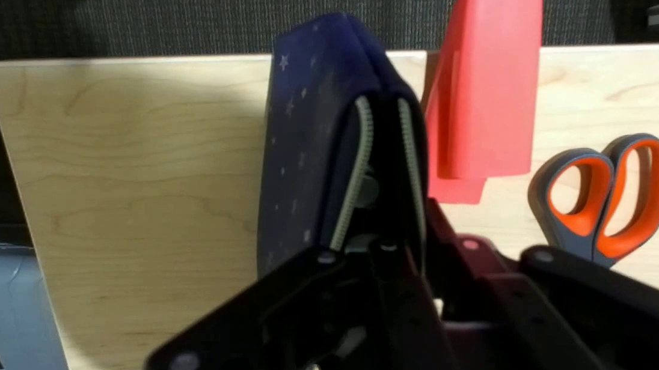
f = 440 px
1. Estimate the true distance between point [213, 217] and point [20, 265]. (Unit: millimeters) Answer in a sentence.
Point [213, 217] and point [20, 265] sit about 902 mm from each other.
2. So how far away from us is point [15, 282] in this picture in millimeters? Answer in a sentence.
The camera sees point [15, 282] at a depth of 938 mm.
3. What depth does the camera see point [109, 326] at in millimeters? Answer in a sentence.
The camera is separated from point [109, 326] by 296 mm.
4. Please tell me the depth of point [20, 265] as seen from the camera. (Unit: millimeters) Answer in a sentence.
The estimated depth of point [20, 265] from the camera is 937 mm.
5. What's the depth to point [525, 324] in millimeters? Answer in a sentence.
In this image, the depth of point [525, 324] is roughly 88 mm.
